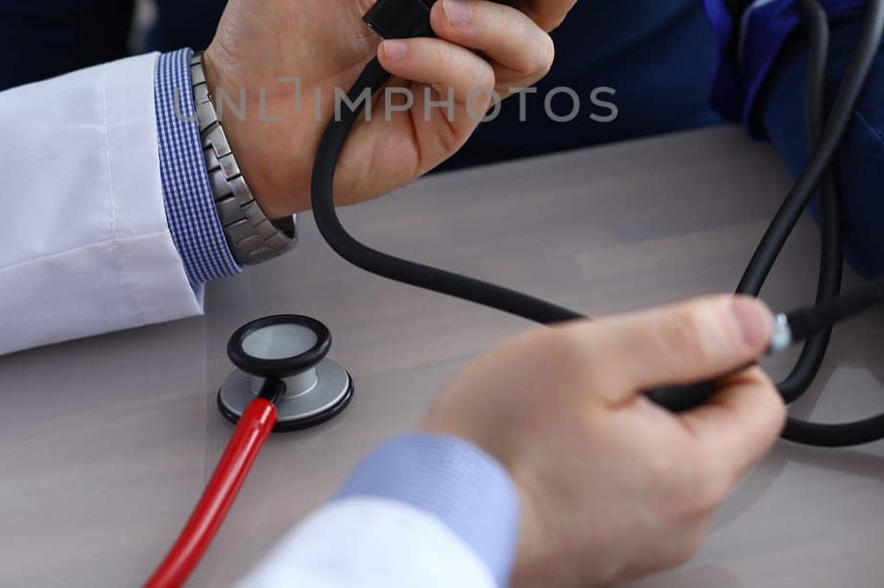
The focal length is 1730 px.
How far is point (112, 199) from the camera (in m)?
0.63
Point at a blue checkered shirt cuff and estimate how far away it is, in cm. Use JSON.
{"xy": [187, 175], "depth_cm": 63.1}
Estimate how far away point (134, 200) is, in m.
0.62
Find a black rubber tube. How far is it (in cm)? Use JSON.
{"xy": [762, 255], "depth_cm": 59.6}
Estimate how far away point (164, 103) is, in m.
0.64
